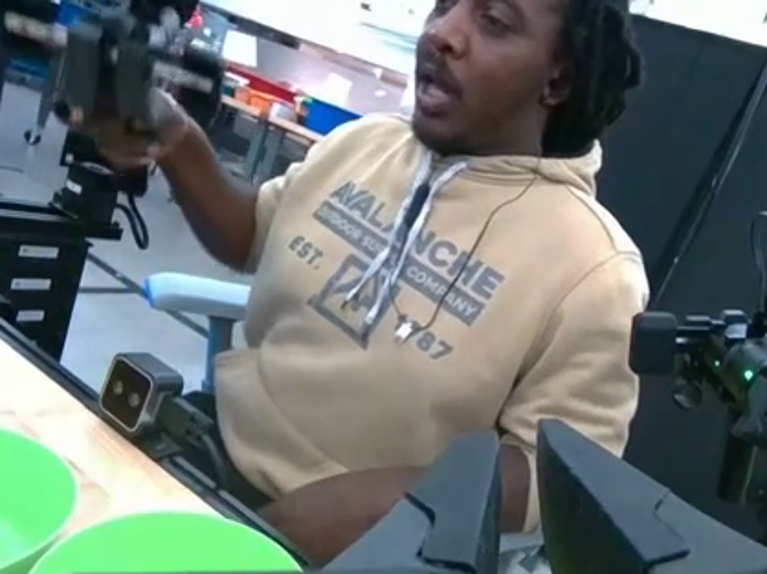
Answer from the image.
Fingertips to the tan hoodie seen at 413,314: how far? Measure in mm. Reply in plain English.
Straight-line range from the fingertips to the tan hoodie seen at 413,314: 392 mm.

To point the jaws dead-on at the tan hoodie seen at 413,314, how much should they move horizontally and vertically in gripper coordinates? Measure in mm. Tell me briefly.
The gripper should go 47 mm left and 98 mm down.

